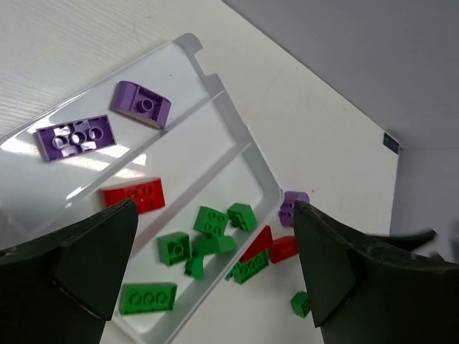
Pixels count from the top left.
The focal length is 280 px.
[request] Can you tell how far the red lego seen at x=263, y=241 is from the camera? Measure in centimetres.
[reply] 43.2 centimetres
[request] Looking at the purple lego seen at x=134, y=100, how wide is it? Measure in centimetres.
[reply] 3.5 centimetres
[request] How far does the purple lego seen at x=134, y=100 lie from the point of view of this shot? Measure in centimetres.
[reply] 29.4 centimetres
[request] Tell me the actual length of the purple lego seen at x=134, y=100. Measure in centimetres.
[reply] 6.0 centimetres
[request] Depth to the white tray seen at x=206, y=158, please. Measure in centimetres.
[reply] 38.0 centimetres
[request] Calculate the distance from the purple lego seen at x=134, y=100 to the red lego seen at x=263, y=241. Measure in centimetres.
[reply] 27.5 centimetres
